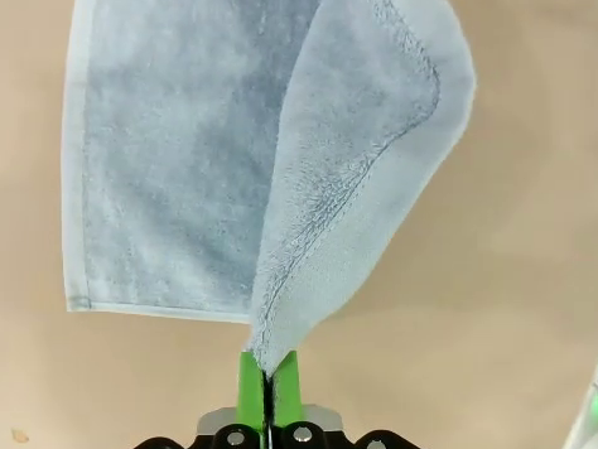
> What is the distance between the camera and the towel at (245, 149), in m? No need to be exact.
In this image, the depth of the towel at (245, 149) is roughly 0.29m.
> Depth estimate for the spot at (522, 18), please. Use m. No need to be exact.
Relative to the camera, the spot at (522, 18) sits at a depth of 0.28m.
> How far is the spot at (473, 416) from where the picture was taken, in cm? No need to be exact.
From the lens, the spot at (473, 416) is about 33cm away.
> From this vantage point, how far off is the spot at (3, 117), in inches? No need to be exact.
The spot at (3, 117) sits 11in from the camera.
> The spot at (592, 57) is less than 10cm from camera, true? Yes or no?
No.
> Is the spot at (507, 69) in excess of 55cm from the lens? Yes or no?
No.
